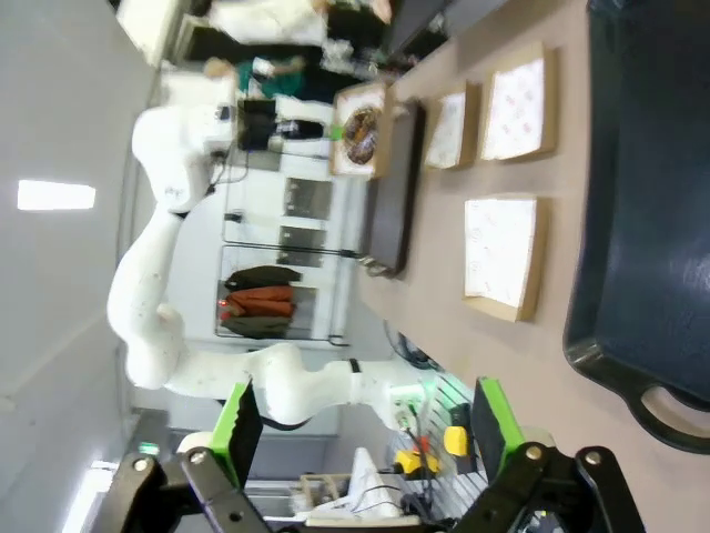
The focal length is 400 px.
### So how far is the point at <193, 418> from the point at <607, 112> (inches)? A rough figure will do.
approx. 192 in

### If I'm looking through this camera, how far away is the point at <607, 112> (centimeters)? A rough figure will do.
approx. 31 cm

